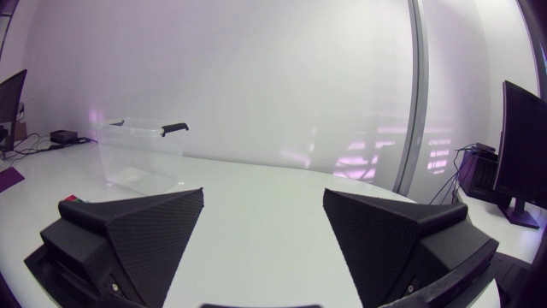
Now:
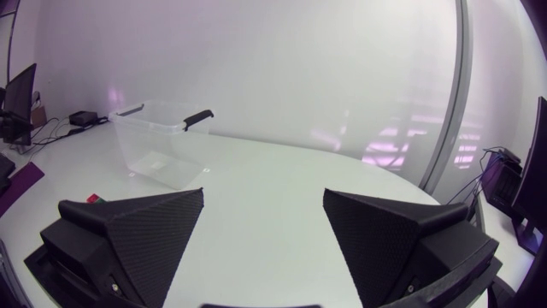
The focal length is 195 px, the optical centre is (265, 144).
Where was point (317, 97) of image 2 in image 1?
[285, 117]
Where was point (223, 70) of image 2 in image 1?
[198, 94]
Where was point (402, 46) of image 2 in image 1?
[363, 64]
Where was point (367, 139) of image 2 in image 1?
[336, 154]
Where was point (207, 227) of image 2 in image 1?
hidden
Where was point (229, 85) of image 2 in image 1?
[203, 107]
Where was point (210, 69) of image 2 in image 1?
[186, 93]
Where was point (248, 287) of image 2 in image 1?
[223, 279]
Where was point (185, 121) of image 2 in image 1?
[163, 127]
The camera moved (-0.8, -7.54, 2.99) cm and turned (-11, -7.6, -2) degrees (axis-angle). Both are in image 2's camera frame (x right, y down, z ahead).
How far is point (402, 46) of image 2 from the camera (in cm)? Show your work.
In image 1: (363, 64)
Lens distortion: too large to triangulate
Depth ~ 55.1 cm
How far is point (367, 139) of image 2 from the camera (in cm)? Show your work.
In image 1: (336, 154)
Lens distortion: too large to triangulate
Depth ~ 73.3 cm
